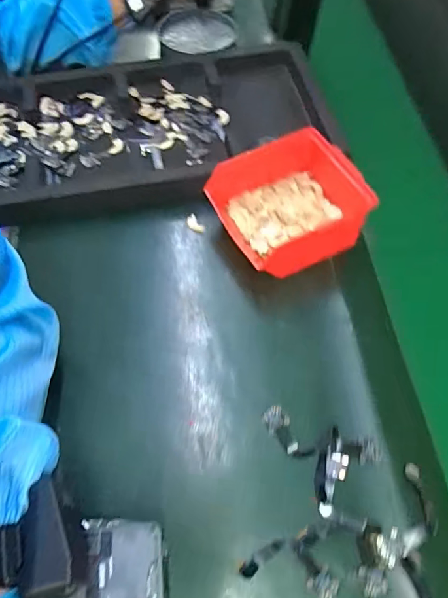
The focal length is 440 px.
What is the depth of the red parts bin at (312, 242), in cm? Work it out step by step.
Edges: (229, 236), (360, 171)
Physical span ~ 15.4 cm
Span in the image = sqrt((360 - 229)**2 + (236 - 171)**2) = 146 px
Depth = focal length * physical span / span in the image = 440 * 15.4 / 146 = 46.4 cm
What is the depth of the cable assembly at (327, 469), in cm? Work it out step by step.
Edges: (268, 408), (333, 513)
Physical span ~ 10.6 cm
Span in the image = sqrt((333 - 268)**2 + (513 - 408)**2) = 123 px
Depth = focal length * physical span / span in the image = 440 * 10.6 / 123 = 37.9 cm
